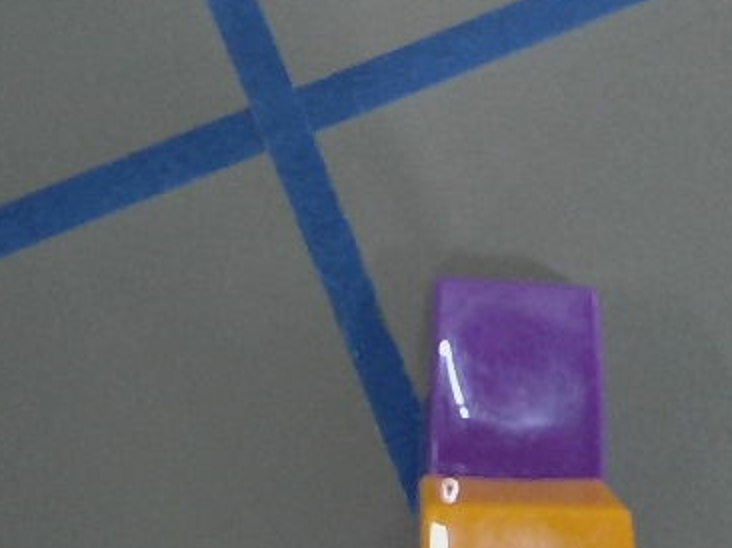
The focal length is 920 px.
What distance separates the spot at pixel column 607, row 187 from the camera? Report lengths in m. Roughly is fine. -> 0.19 meters
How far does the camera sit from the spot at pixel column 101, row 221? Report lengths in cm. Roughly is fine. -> 20 centimeters
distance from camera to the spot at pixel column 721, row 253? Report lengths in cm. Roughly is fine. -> 19 centimeters
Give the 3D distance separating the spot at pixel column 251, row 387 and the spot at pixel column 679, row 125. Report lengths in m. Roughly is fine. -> 0.11 meters
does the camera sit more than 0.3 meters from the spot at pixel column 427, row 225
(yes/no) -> No
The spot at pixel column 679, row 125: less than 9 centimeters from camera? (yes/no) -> No
